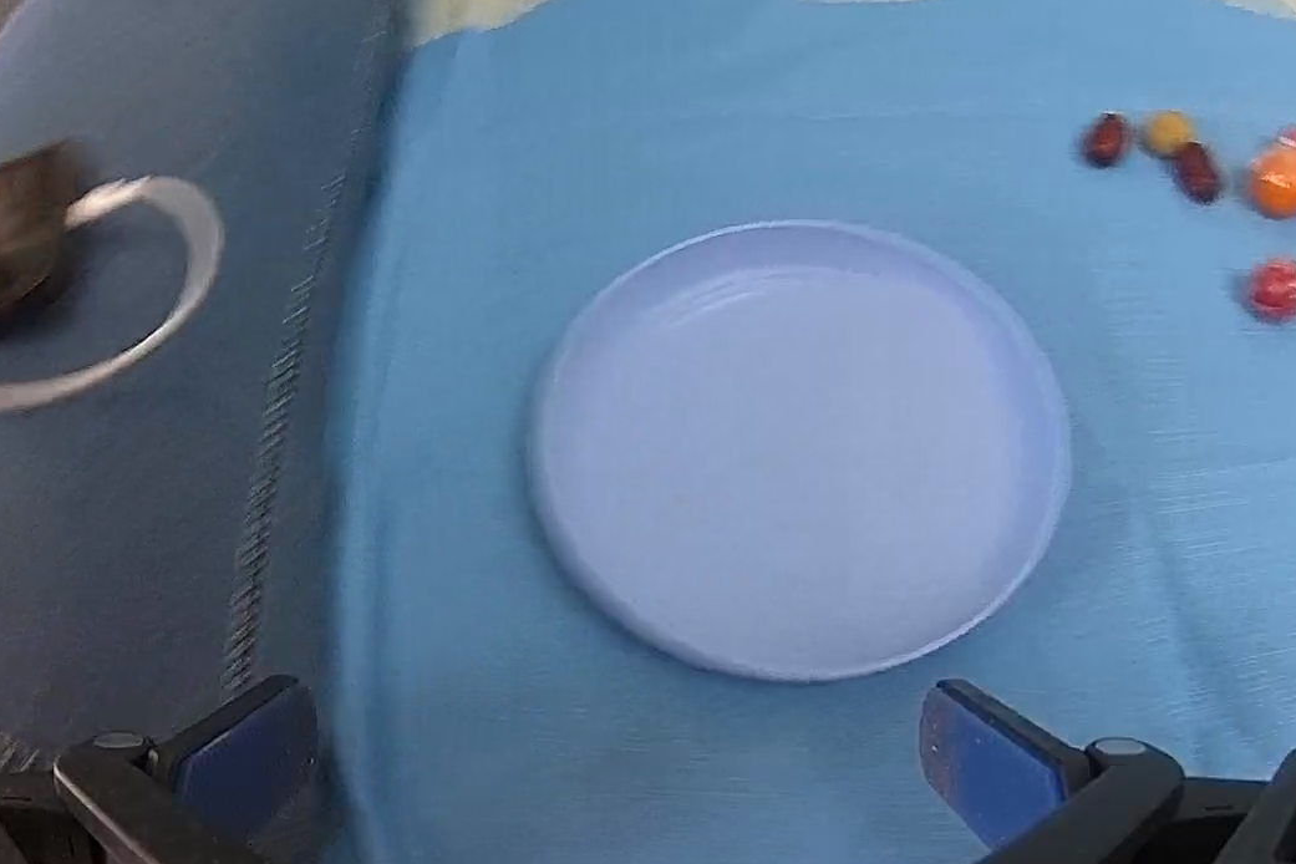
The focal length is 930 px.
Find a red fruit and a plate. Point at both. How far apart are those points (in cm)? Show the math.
Red fruit: at (1282, 284), depth ~ 34.5 cm
Plate: at (806, 442), depth ~ 35.5 cm
Gap in the image plane ~ 24.7 cm
Depth gap = 35.5 - 34.5 = 1.0 cm
Total distance = sqrt(gap in the image plane**2 + depth gap**2) = sqrt(24.7**2 + 1.0**2) = 24.7 cm
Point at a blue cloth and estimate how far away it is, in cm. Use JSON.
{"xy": [10, 588], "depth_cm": 21.9}
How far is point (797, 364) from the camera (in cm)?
37.1
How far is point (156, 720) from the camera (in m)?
0.247
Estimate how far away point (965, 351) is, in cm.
35.7
